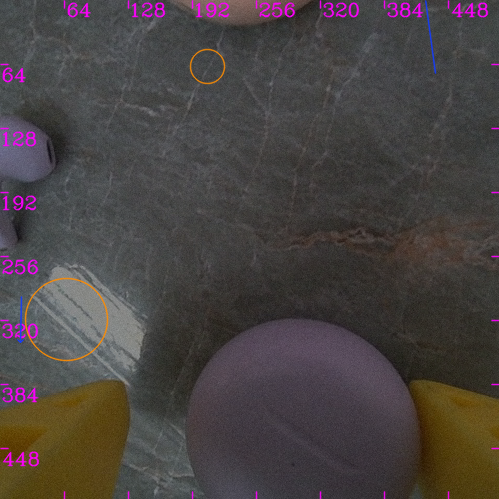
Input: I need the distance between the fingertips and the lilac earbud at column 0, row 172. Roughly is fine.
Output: About 0.08m
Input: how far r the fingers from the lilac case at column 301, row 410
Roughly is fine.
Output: About 0.02m
